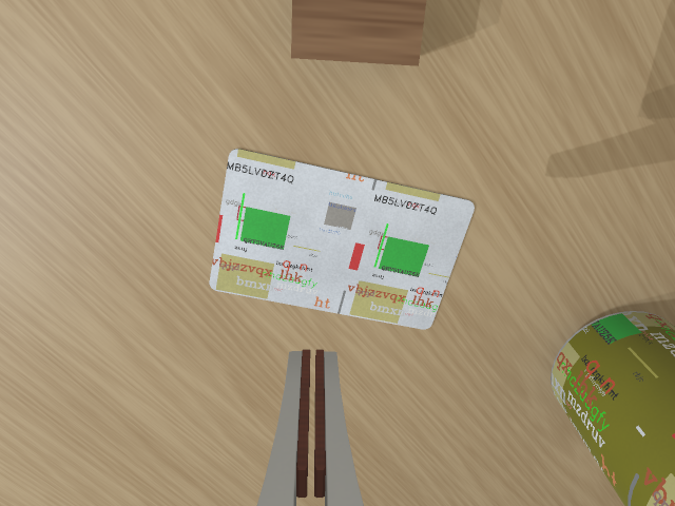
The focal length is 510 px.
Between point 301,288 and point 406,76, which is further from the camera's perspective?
point 301,288

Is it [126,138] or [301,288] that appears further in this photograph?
[301,288]

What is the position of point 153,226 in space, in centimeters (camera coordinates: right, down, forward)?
(-6.4, -0.9, 17.6)

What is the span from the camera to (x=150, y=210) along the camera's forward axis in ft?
0.569

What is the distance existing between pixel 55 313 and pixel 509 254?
17.0 centimetres

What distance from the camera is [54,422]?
0.689 ft

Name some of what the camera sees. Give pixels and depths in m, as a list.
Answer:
- block (358, 31): 0.134 m
- card (335, 240): 0.180 m

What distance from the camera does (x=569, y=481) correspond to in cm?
23.5

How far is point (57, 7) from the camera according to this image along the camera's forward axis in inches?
5.79

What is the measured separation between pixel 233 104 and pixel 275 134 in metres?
0.016

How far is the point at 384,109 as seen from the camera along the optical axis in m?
0.162

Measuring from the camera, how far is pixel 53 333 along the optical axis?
0.631 feet

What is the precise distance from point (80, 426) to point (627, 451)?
205 millimetres

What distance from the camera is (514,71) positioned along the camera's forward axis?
159 mm

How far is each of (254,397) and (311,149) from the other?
106 mm

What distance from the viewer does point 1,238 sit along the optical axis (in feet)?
0.577

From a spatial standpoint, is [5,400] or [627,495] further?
[5,400]

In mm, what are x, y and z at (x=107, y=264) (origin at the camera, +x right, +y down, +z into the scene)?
(-83, 4, 181)
